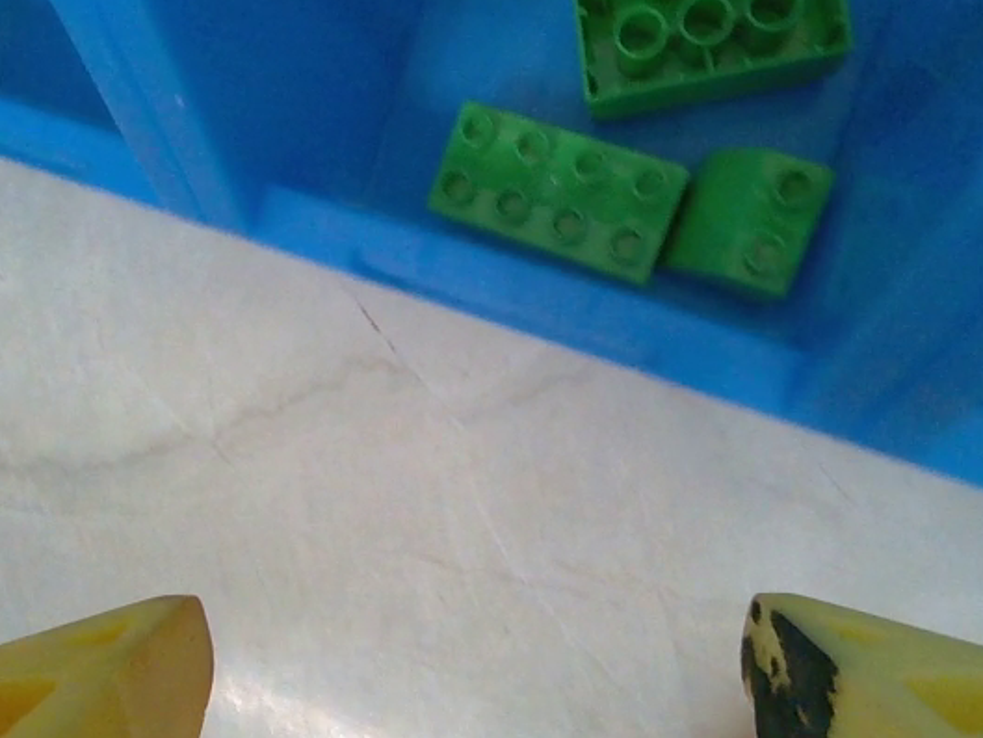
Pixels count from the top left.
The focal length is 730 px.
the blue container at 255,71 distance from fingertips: 4.7in
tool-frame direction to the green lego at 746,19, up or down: up
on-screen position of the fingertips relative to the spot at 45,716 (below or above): above
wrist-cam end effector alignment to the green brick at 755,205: 2.7in to the right / 1.1in up
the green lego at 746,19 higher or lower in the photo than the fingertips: higher
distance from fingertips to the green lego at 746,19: 6.4in
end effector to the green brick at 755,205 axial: 4.1in
